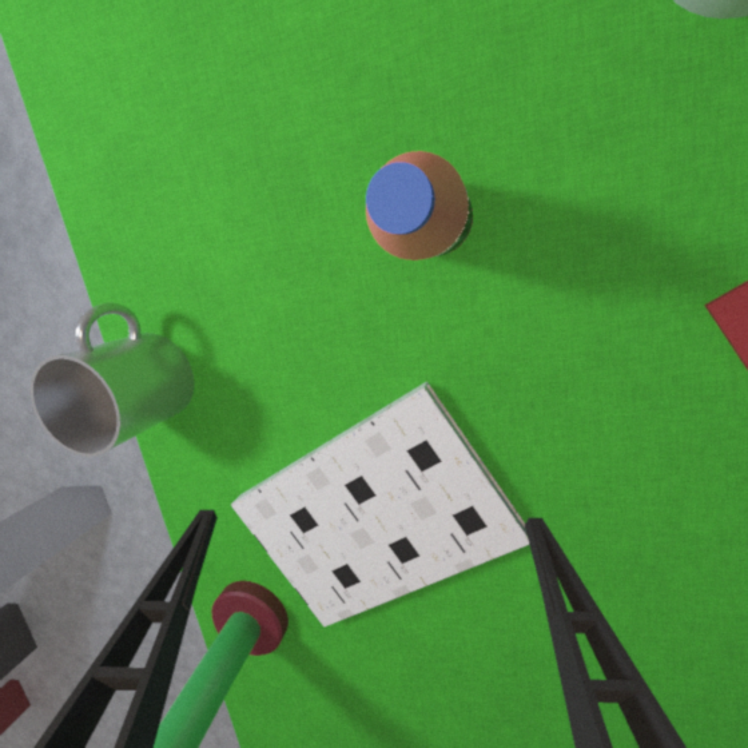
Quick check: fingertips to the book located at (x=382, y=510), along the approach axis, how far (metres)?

Roughly 0.145 m.

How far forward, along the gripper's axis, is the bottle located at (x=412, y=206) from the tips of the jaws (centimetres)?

13.1 cm ahead.

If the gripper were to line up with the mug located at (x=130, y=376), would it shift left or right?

Left, no doubt.

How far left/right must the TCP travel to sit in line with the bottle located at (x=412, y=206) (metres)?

0.015 m right.

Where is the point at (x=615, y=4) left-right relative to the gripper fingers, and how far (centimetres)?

Something like 15.0 cm right.

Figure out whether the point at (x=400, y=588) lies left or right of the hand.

I'm going with right.

